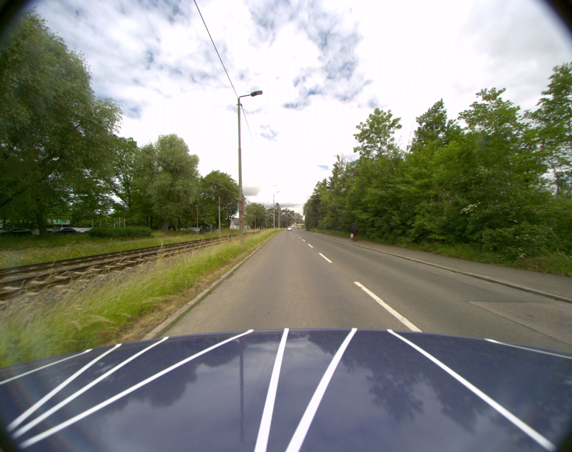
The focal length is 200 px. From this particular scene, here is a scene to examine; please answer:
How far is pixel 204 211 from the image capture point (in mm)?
48005

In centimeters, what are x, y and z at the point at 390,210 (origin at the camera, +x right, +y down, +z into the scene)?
(698, -122, 1363)

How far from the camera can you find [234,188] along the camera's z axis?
53.4 m

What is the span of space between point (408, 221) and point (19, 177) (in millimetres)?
27914

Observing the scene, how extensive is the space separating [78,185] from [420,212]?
2600 cm

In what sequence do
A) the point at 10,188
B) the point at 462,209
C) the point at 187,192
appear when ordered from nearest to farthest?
the point at 462,209 → the point at 10,188 → the point at 187,192

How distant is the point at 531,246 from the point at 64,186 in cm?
2734

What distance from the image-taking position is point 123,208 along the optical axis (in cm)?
3511

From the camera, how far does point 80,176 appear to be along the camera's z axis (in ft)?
54.5

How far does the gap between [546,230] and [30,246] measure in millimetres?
30227

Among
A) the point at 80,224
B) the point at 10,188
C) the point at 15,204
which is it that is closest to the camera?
the point at 10,188

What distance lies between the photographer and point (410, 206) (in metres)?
12.2

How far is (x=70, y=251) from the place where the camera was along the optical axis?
1460cm

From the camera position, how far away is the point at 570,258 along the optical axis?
5.99m

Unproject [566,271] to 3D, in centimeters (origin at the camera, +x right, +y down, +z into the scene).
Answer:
(768, 119, 552)

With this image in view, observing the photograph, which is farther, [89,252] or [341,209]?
[341,209]

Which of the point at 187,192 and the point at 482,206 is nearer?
the point at 482,206

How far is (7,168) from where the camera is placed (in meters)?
15.9

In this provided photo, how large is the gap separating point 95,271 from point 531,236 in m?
16.4

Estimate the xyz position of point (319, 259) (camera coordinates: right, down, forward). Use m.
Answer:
(1.57, 1.54, 9.86)

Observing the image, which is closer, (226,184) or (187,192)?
(187,192)

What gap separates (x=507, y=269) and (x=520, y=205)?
2527 mm

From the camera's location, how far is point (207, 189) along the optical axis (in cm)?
4821
